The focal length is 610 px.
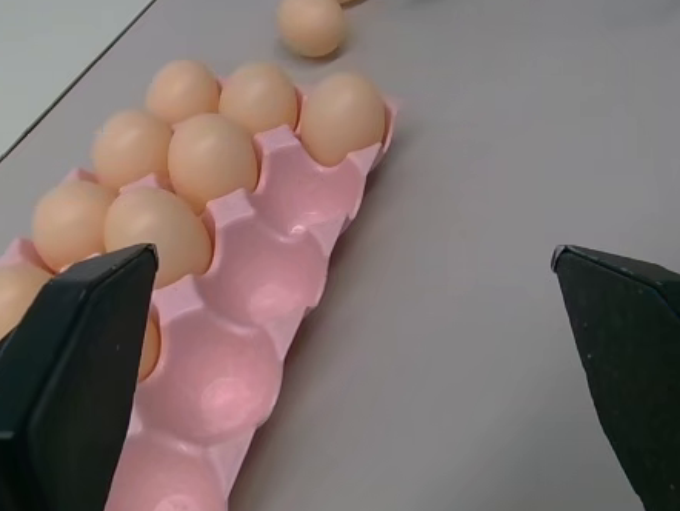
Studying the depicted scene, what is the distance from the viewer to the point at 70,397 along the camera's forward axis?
65mm

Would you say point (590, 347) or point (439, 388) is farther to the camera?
point (439, 388)

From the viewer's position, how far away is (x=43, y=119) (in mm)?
351

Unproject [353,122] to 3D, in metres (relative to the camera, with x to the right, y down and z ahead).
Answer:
(0.005, -0.058, 0.264)

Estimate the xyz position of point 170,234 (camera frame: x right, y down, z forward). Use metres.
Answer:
(-0.064, -0.008, 0.223)

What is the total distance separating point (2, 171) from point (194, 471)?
0.744 feet

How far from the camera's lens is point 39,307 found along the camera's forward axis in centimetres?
7.1

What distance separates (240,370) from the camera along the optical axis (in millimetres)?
216

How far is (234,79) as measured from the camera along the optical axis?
0.281 m

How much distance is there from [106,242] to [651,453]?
195 millimetres

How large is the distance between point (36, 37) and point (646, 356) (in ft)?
1.481

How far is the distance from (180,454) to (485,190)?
0.170m

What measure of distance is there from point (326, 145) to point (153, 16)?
224mm

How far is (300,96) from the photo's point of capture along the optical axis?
11.41 inches

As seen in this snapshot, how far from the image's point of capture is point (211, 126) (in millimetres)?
252

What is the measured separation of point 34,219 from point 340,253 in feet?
0.417

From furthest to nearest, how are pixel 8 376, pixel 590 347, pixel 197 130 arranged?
pixel 197 130 → pixel 590 347 → pixel 8 376

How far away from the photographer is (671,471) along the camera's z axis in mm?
78

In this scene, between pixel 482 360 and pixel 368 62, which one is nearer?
pixel 482 360

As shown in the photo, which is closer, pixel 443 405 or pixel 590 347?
pixel 590 347

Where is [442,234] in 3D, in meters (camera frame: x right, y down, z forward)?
(0.043, -0.009, 0.263)

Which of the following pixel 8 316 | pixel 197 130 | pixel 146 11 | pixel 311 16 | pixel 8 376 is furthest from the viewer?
pixel 146 11

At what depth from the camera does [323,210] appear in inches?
10.34
